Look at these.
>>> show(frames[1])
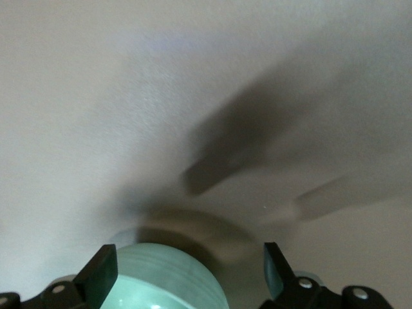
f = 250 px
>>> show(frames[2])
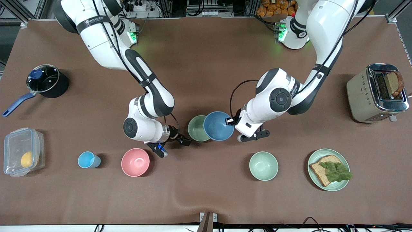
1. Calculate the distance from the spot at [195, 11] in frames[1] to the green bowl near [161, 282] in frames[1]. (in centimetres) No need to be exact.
16
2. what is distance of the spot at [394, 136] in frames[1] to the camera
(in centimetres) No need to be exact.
13
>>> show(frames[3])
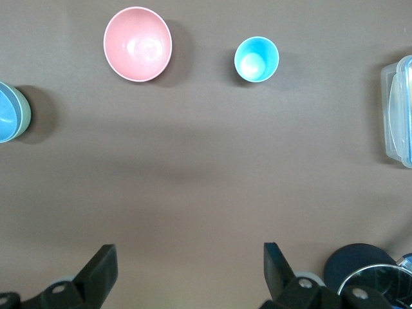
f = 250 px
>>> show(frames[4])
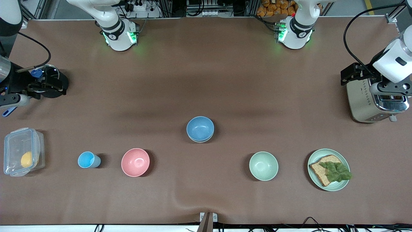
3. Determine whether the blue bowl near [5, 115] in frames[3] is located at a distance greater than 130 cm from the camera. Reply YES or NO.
NO
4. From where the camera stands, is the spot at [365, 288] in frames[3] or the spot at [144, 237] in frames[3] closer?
spot at [365, 288] in frames[3]
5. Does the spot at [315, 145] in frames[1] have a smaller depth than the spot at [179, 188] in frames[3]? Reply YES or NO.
YES
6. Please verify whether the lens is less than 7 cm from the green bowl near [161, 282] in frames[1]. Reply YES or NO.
NO
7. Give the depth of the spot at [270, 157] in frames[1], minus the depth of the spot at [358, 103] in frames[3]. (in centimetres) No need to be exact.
-36
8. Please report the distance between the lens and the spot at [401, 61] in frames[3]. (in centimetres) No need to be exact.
45
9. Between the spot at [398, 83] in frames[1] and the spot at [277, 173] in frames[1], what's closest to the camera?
spot at [398, 83] in frames[1]
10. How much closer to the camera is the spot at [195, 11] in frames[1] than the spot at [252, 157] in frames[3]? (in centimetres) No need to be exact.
43
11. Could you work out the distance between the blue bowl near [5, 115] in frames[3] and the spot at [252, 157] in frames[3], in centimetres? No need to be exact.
56
